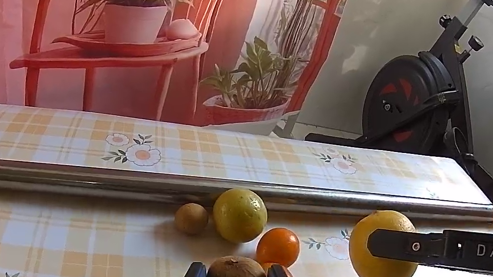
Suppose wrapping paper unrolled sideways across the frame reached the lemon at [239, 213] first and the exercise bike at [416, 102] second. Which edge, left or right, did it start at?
Left
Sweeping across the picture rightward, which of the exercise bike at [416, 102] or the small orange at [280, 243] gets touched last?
The exercise bike
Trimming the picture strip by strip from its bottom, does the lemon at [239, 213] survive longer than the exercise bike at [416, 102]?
No
